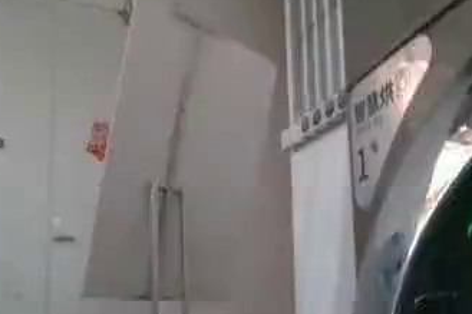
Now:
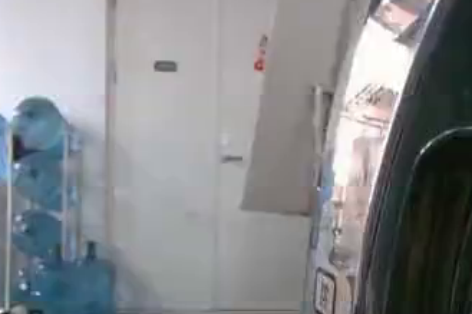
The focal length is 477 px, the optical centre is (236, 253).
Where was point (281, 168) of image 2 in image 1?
[120, 255]
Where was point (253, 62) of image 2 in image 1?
[85, 146]
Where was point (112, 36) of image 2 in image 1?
out of view
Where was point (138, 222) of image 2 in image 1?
out of view
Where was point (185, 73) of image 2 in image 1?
[12, 152]
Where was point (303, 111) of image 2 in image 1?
[140, 202]
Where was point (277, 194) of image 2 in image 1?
[116, 280]
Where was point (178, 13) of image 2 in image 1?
[6, 92]
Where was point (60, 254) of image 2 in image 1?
out of view
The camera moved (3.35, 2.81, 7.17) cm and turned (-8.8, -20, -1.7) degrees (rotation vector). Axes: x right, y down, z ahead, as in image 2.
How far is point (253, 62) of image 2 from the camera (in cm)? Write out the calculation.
In image 1: (85, 146)
Lens distortion: small
With the camera's turn undone = (85, 146) rotated by (8.8, 20, 1.7) degrees = (258, 70)
Disparity in y = 70 - 62 = 8 px, too small to triangulate
Depth by eye ≈ 352.5 cm
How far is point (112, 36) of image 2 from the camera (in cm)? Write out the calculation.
In image 1: out of view, so can't triangulate
Depth by eye ≈ 349.4 cm
